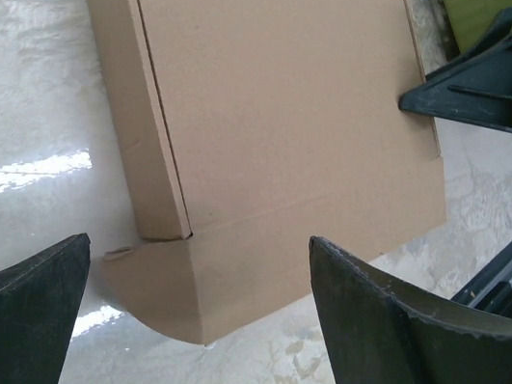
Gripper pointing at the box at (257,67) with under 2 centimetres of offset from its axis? no
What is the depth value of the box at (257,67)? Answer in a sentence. It's 22.5 centimetres away.
